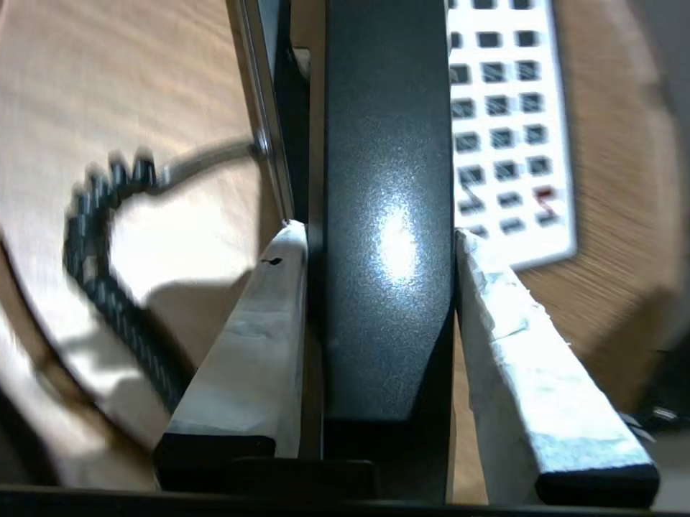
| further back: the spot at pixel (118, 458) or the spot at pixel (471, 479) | the spot at pixel (471, 479) |
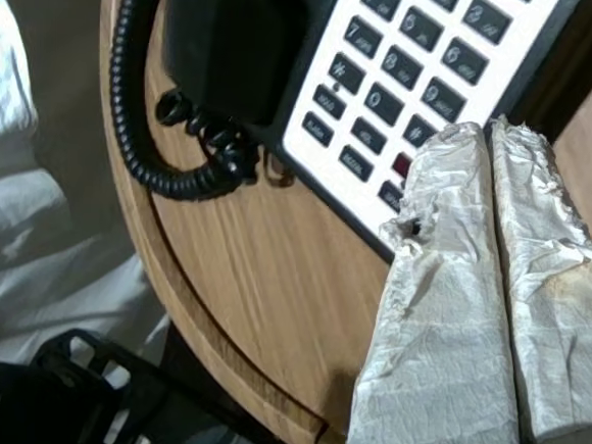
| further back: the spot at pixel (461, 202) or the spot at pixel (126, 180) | the spot at pixel (126, 180) |
